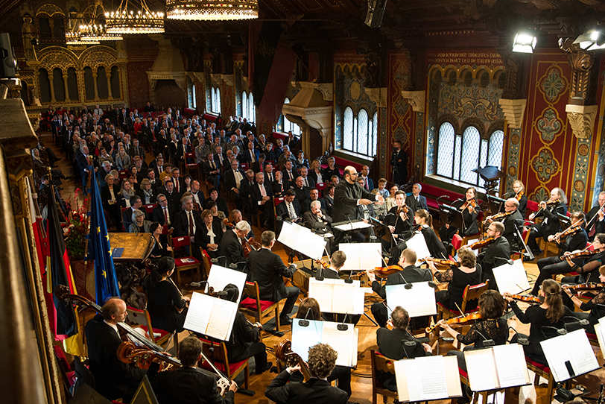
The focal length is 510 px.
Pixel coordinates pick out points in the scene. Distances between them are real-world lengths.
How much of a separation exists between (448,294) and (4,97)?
4.63 m

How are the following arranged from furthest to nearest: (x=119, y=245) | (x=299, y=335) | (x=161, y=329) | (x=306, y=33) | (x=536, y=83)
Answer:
(x=306, y=33) → (x=536, y=83) → (x=119, y=245) → (x=161, y=329) → (x=299, y=335)

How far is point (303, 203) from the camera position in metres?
9.21

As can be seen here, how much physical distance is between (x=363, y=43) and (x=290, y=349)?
8.60 meters

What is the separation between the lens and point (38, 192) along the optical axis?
5794 mm

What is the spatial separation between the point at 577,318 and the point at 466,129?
5767mm

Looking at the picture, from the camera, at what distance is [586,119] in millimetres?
7396

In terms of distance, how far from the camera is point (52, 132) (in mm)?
20612

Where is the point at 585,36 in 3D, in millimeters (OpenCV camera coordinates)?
(3740, -2195, 6790)

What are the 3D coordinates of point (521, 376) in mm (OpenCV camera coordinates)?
(1680, 1332, 3960)

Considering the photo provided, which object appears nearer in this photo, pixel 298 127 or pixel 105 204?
pixel 105 204

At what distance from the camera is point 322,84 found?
44.1 feet

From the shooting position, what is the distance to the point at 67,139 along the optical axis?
16.2 m

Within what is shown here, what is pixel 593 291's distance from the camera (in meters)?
5.78

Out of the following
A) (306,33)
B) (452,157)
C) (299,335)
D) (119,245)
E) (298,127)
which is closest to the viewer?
(299,335)

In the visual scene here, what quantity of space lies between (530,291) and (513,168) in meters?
2.71

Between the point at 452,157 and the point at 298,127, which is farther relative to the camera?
the point at 298,127

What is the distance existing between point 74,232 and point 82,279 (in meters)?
0.63

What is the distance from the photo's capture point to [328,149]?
45.3 ft

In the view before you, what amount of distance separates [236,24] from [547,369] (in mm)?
13339

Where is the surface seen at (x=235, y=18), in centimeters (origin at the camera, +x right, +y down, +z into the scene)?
(-90, -248, 684)

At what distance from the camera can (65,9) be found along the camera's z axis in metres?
22.9
